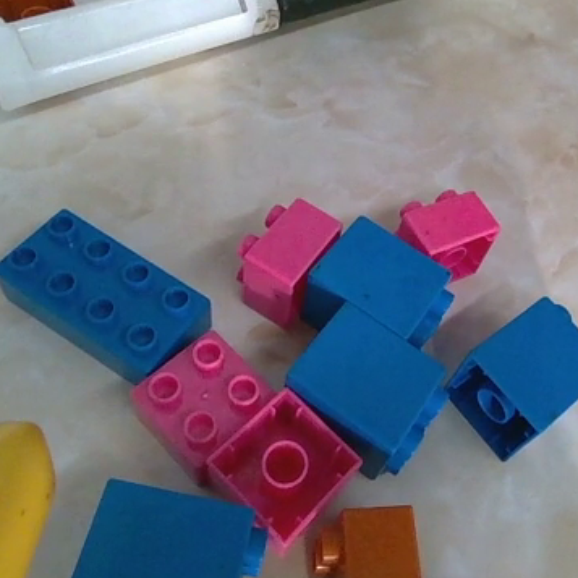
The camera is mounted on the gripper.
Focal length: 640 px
Query: If a laser pointer's dot moved from the blue brick located at <525, 376> to the brown-orange lego located at <366, 554> on a screen displaying this picture, would it travel right or left?
Result: left
Query: To increase the gap between the blue brick located at <525, 376> and the blue block located at <72, 276> by moving only the blue brick located at <525, 376>, do I sweep it right or left in the image?
Result: right
Query: If the gripper sweeps from the far left of the camera view to the far right, does it pass the blue block located at <72, 276> after or before passing its current position?
Result: before
